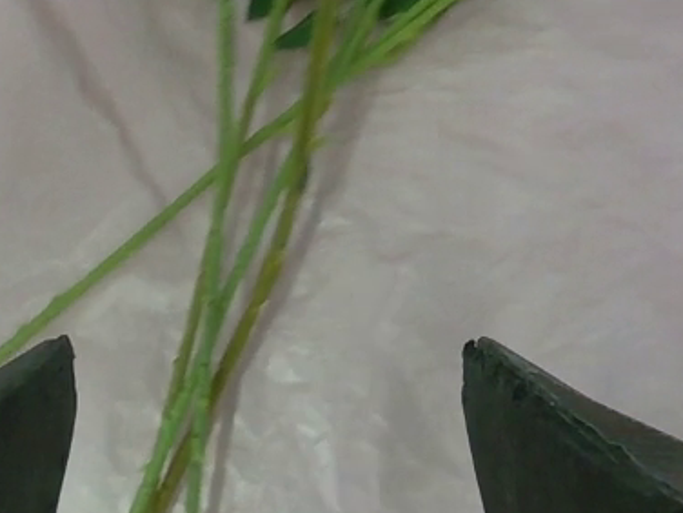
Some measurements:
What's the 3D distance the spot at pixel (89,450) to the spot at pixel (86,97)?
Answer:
They're about 6.1 inches apart.
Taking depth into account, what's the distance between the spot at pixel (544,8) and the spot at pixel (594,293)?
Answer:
Roughly 5.2 inches.
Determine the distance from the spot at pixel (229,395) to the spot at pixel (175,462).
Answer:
Approximately 1.3 inches.
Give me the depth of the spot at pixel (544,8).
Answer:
About 13.7 inches from the camera.
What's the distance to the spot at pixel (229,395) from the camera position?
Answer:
Looks like 11.7 inches.
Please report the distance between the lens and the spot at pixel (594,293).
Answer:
Roughly 11.8 inches from the viewpoint.
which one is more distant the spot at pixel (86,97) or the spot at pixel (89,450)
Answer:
The spot at pixel (86,97) is the farther one.
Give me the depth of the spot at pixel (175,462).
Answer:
11.2 inches.
